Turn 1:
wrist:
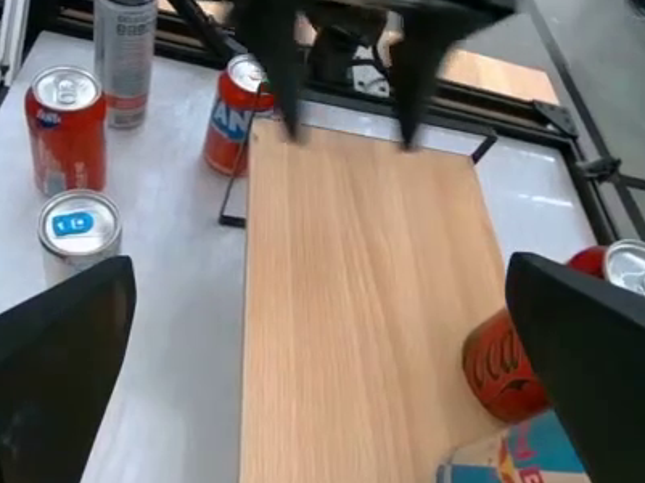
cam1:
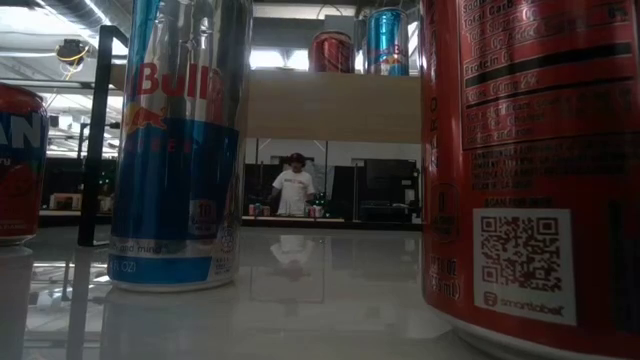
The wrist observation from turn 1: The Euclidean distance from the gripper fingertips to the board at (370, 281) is 24.9 cm.
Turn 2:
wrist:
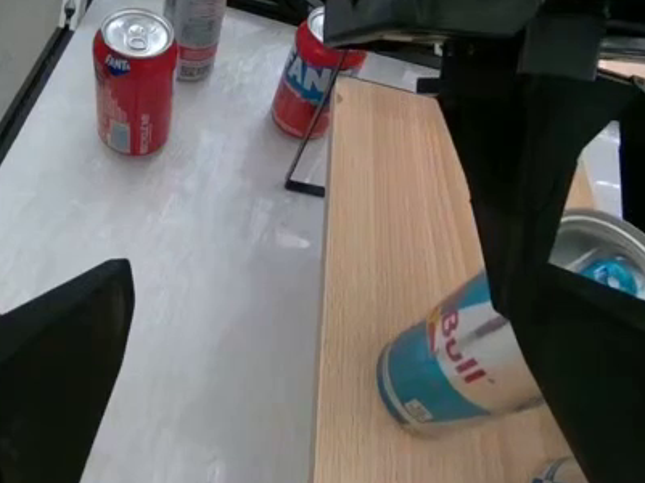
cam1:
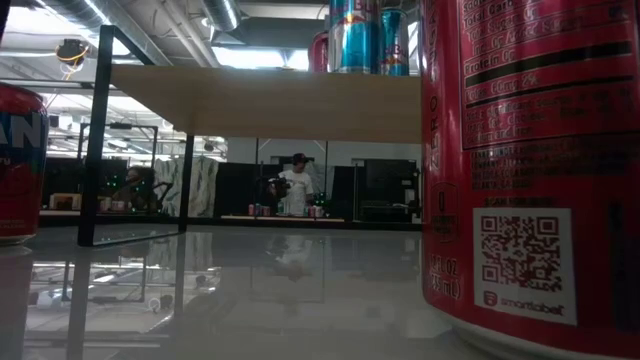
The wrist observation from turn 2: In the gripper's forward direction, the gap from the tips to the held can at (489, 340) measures 6.4 cm.
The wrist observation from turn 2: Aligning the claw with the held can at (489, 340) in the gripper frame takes 6.9 cm to the right and 5.9 cm down.
